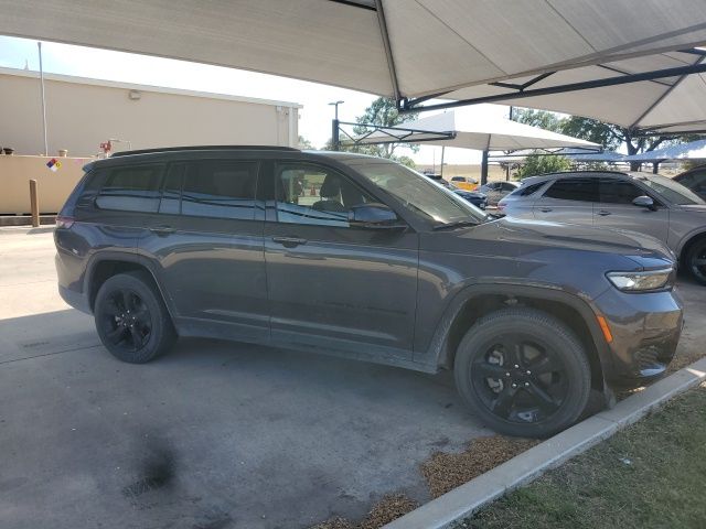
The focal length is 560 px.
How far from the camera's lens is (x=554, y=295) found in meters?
3.33

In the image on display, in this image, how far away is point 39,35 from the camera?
716 centimetres

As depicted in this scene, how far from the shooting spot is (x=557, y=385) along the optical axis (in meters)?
3.45

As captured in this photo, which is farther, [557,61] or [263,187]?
[557,61]

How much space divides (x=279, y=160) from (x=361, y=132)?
18.3 metres

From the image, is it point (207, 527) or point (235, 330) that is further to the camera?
point (235, 330)

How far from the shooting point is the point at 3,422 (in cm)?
375

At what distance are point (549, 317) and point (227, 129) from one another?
23.3 meters

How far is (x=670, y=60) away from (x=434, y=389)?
679cm

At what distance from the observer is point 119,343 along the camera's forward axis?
495 cm

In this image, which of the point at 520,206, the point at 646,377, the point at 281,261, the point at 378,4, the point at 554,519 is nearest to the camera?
the point at 554,519

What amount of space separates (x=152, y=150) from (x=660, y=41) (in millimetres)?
5279

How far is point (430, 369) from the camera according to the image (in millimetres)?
3730

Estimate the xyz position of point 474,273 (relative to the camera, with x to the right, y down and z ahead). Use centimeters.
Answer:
(76, 6, 349)

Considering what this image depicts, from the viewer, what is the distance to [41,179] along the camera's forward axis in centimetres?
1661

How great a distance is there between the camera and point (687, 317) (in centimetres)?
624

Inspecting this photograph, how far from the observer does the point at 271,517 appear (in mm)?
2779

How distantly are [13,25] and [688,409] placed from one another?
26.6ft

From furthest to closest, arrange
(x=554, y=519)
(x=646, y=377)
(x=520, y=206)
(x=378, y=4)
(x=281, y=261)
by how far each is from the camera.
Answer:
1. (x=520, y=206)
2. (x=378, y=4)
3. (x=281, y=261)
4. (x=646, y=377)
5. (x=554, y=519)

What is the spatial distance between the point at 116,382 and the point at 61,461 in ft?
3.97

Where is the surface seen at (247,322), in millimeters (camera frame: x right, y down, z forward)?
(-816, 449, 4324)

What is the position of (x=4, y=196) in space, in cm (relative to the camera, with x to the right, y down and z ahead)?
(-1000, -195, 1603)

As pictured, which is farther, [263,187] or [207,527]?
[263,187]
